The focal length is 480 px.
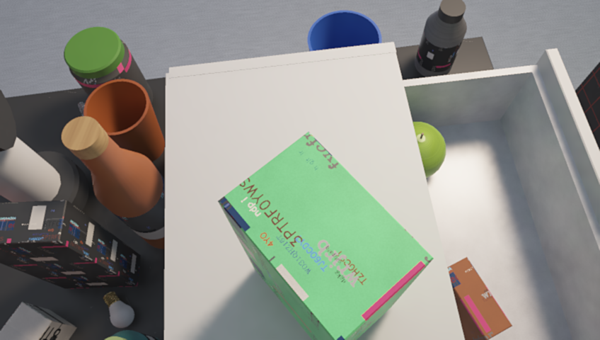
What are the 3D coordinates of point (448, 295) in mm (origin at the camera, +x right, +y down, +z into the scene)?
(120, 101, 388)

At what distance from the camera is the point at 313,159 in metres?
0.265

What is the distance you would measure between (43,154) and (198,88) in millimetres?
251

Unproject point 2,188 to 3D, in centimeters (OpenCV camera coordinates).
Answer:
(-31.3, 2.0, 50.7)

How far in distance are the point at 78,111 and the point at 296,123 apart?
0.361 m

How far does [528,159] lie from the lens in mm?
551

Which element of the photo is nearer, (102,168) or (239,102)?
(102,168)

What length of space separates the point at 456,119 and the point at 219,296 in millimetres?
369

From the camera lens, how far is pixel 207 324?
15.19 inches

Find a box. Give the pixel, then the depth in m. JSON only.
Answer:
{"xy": [322, 241], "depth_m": 0.246}

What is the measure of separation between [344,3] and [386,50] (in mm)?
1446

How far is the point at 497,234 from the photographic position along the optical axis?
1.805 feet

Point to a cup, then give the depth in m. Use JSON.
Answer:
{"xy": [124, 112], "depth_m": 0.600}

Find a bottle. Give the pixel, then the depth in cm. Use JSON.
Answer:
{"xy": [120, 179], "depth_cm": 42.4}

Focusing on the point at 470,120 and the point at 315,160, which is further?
the point at 470,120

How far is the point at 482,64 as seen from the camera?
66.6 cm

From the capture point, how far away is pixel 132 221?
0.479m

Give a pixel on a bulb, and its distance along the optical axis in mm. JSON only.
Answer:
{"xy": [119, 311], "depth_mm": 522}

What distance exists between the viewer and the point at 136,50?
1784 millimetres

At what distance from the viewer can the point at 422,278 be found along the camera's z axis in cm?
39.4

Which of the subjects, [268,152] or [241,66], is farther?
[241,66]
